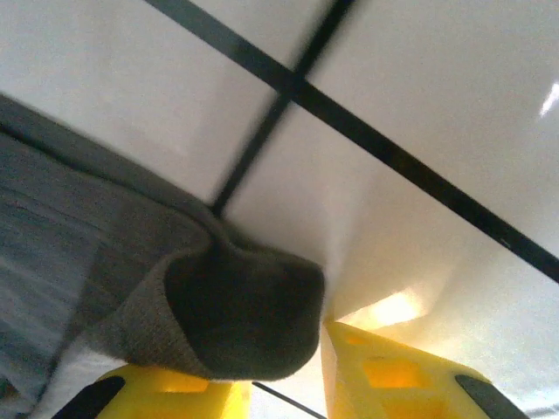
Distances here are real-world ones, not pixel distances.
| pixel (x=270, y=376) ↔ pixel (x=286, y=387) distance | 4 centimeters |
| pixel (x=286, y=387) depth from viewpoint | 12 centimeters |
| measured depth of pixel (x=149, y=92) | 6 centimeters |
| measured distance pixel (x=24, y=246) to pixel (x=57, y=127) | 4 centimeters |
| front-most of pixel (x=457, y=207), pixel (x=24, y=246) | pixel (x=457, y=207) |
| depth of pixel (x=57, y=127) | 7 centimeters |
